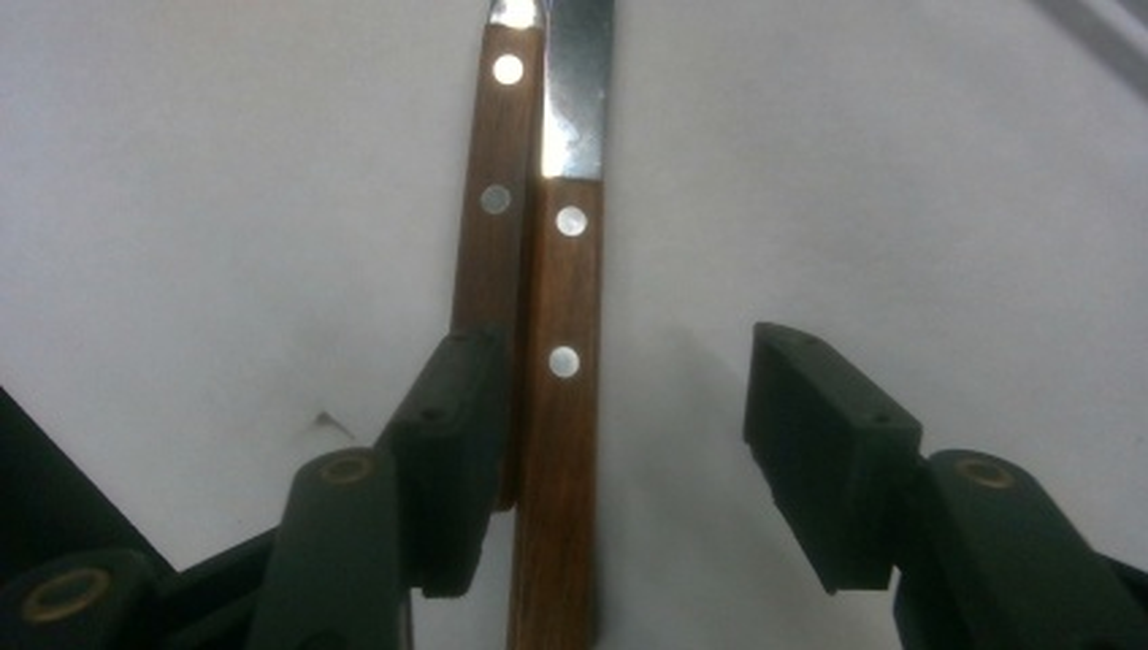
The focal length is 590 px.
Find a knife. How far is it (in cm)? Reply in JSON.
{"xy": [550, 583], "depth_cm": 10.2}
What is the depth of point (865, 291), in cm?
12.5
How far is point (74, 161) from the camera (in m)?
0.131
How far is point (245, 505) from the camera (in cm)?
12.6
